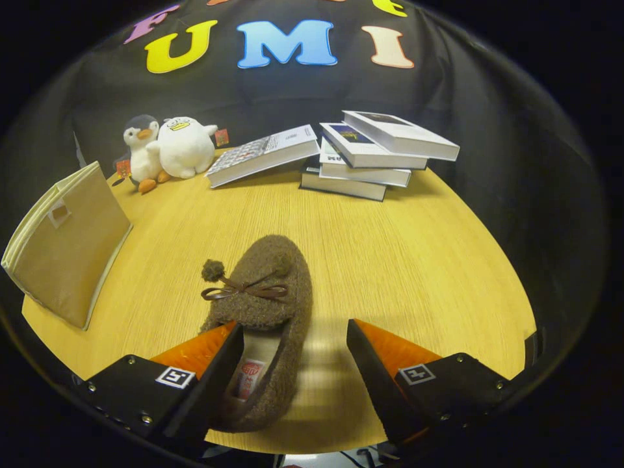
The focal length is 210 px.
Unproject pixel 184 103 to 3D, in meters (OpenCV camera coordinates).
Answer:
(-0.457, -0.573, 0.544)

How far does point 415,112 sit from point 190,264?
36.38 inches

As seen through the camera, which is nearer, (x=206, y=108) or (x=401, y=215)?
(x=401, y=215)

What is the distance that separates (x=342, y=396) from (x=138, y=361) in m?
0.17

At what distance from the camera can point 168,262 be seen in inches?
10.30

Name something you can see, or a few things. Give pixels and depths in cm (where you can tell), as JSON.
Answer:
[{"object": "beige fabric storage box", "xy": [69, 247]}, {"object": "light wood-grain counter", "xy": [407, 260], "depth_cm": 26.6}, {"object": "thin bow", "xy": [271, 292]}]

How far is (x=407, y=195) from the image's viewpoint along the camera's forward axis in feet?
1.21

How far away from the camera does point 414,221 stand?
31.8 centimetres

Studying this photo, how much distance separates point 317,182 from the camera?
1.238 ft

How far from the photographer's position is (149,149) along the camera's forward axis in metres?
0.37

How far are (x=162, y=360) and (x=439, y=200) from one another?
1.529 ft

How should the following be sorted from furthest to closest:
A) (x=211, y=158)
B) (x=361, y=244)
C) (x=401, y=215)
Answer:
(x=211, y=158) > (x=401, y=215) > (x=361, y=244)

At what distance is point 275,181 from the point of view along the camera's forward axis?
0.40 m

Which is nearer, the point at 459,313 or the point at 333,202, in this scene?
the point at 459,313

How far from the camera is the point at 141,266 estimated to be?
0.828 feet

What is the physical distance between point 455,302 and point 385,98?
79.1cm

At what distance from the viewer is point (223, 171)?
37.9 centimetres

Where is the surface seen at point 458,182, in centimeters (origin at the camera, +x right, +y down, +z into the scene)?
(52.9, -21.6, 61.4)
